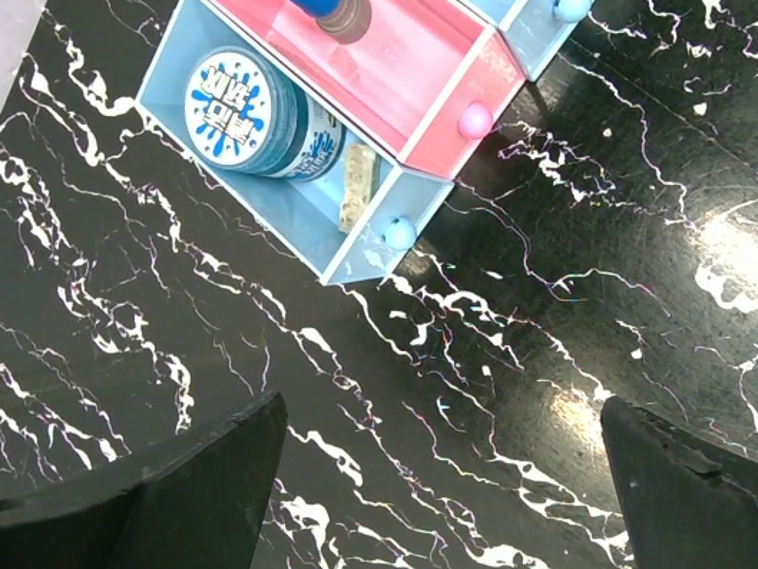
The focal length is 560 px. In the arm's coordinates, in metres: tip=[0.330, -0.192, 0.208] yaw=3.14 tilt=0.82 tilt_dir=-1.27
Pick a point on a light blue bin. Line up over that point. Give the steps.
Light blue bin: at (300, 212)
Going straight down, the gripper lands at: (547, 339)
Error right in the image ≈ -0.150 m
Error up in the image ≈ 0.076 m
Image right, in the arm's axes = (cos(yaw), sin(yaw)) = (cos(3.14), sin(3.14)) = (-1.000, 0.002)
Image up, in the arm's axes = (-sin(yaw), cos(yaw)) = (-0.002, -1.000)
Move = error right × image right + error up × image up = -0.150 × (-1.000, 0.002) + 0.076 × (-0.002, -1.000) = (0.150, -0.076) m
Goal = tip + move = (0.330, -0.192) + (0.150, -0.076) = (0.480, -0.268) m
Distance to move = √(0.150² + (-0.076)²) = 0.168 m
Lined up before the move (within 0.02 m)? 0.168 ≥ 0.02, so no
